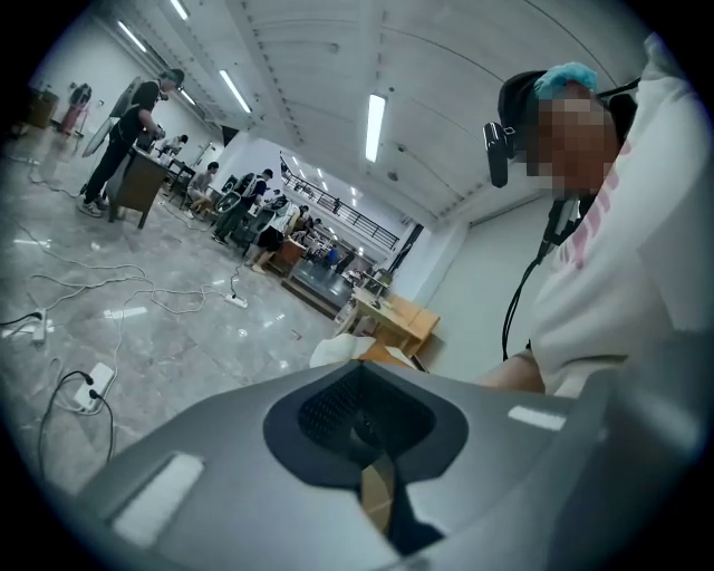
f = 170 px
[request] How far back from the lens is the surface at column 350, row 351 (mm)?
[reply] Around 1383 mm
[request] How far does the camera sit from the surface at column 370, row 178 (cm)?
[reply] Around 347.4 cm
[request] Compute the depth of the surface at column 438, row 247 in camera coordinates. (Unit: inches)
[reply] Around 106.8 in
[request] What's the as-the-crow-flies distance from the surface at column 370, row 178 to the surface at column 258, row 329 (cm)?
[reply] Around 366.5 cm
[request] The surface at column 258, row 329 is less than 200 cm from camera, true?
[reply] Yes
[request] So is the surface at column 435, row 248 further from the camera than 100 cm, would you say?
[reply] Yes
